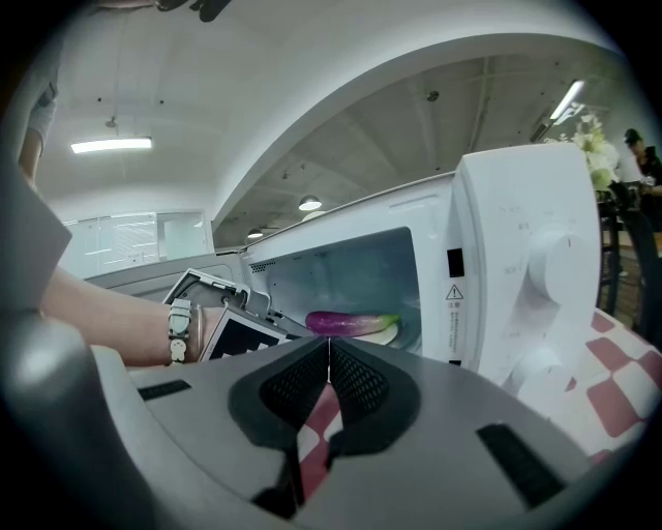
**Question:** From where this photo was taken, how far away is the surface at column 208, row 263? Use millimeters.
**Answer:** 231 millimeters

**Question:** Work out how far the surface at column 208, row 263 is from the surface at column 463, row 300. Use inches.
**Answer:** 14 inches

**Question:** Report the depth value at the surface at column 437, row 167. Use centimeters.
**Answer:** 324 centimeters

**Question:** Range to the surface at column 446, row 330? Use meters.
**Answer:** 0.11 meters

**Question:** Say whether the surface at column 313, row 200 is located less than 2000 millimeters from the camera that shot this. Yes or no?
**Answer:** no

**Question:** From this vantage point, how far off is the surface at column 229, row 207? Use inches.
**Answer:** 91 inches

